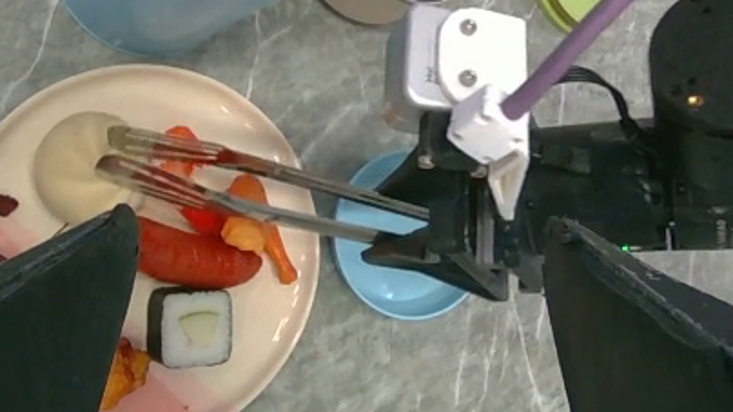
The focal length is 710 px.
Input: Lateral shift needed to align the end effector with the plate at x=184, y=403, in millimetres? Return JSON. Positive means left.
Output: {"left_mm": 97}
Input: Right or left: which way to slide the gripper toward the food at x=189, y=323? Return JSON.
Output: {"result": "left"}
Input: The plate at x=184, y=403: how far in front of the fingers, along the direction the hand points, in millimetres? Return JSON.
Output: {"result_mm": 59}
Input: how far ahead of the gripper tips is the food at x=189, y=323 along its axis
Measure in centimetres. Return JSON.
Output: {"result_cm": 9}
